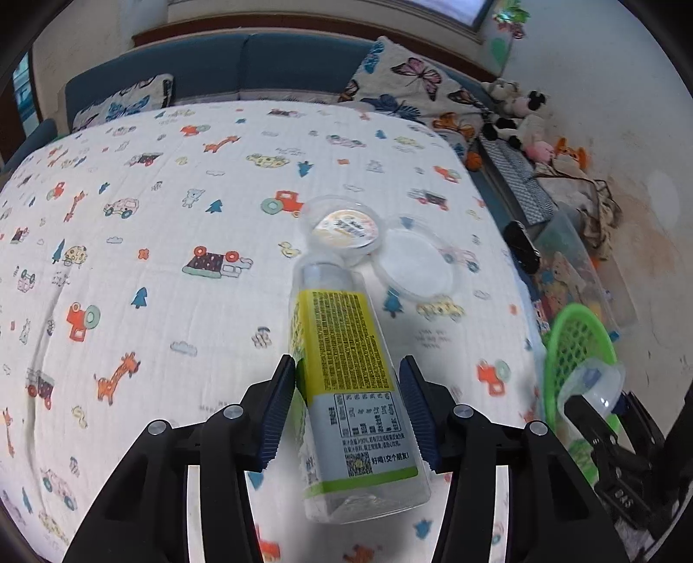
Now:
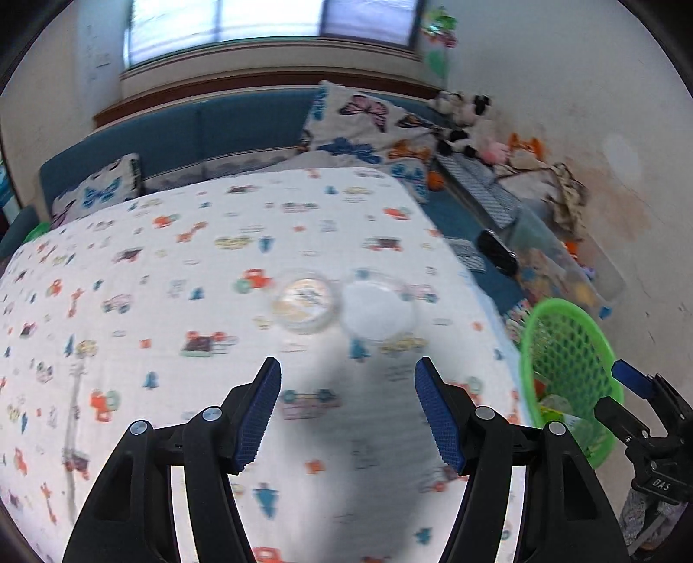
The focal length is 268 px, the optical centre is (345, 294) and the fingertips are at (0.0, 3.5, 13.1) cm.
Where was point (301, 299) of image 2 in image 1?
[341, 229]
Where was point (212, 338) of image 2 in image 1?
[224, 257]
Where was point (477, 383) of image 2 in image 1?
[505, 368]
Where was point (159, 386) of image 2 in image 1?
[148, 306]
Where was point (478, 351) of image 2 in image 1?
[510, 336]
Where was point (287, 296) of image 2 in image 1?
[323, 224]
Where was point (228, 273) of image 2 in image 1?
[255, 191]
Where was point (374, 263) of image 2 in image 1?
[419, 215]
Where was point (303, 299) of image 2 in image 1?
[343, 229]
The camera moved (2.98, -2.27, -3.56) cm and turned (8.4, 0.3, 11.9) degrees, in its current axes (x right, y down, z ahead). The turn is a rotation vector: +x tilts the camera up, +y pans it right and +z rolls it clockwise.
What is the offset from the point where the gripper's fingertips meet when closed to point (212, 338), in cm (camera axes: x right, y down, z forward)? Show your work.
In image 1: (224, 257)
Lens distortion: too large to triangulate
Depth ≈ 23.8 cm
Right of the camera ≈ -13.1 cm
Down from the camera ≈ 4.3 cm
From the fingertips = (right, down, depth) − fingertips = (-13.1, 4.3, 23.8) − (0.0, 3.5, 13.1) = (-13.1, 0.8, 10.7) cm
Between the fingers? no
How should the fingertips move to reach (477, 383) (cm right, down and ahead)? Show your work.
In image 1: (505, 368)
Lens distortion: too large to triangulate
Depth ≈ 24.1 cm
Right of the camera ≈ 13.6 cm
Down from the camera ≈ 9.1 cm
From the fingertips = (right, down, depth) − fingertips = (13.6, 9.1, 24.1) − (0.0, 3.5, 13.1) = (13.6, 5.6, 11.0) cm
Between the fingers? no
